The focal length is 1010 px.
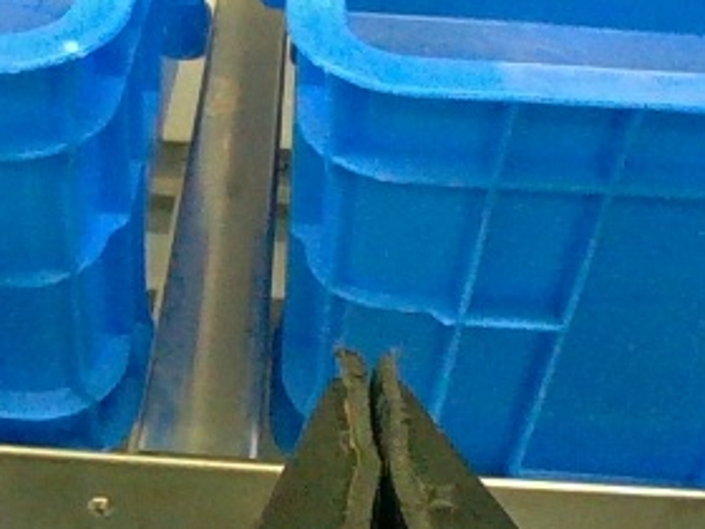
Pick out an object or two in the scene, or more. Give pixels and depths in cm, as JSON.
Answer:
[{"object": "metal bar", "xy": [215, 233], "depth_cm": 40.0}]

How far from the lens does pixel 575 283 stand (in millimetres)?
271

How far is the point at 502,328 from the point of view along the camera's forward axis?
28.6 cm

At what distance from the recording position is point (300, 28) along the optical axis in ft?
0.776

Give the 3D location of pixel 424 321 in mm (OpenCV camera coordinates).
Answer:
(19, 15, 284)

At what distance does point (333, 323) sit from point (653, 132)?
0.102 metres

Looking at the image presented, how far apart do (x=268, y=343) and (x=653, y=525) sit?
0.454 ft

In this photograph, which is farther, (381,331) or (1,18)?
(1,18)

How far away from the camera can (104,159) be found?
0.273 meters

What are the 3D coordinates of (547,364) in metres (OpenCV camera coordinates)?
(0.054, 0.028, 0.293)

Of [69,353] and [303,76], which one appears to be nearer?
[303,76]

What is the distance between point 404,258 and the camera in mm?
269

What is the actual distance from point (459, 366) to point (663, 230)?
0.232ft

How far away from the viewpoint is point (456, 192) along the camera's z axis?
0.252 meters

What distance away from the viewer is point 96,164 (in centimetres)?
26.9

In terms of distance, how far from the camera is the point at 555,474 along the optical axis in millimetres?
335

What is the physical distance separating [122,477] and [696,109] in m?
0.202

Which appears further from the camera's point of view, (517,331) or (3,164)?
(517,331)
